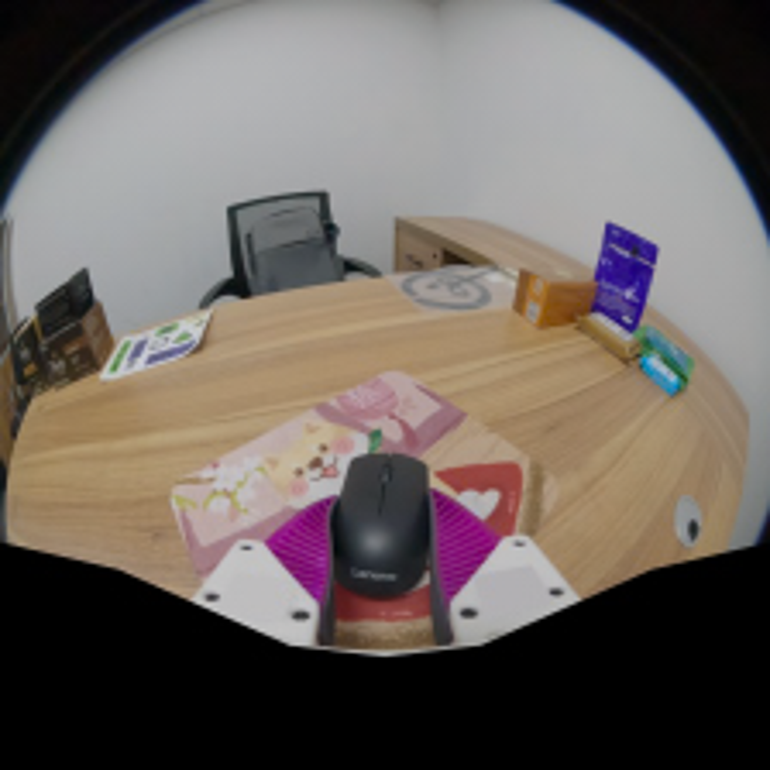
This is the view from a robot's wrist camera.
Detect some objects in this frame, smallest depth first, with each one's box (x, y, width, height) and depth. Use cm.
- white printed paper: [100, 309, 113, 73]; 37.0 cm
- black and brown box: [512, 268, 86, 59]; 38.6 cm
- black office chair: [199, 192, 183, 117]; 92.1 cm
- wooden cabinet: [395, 227, 48, 45]; 110.0 cm

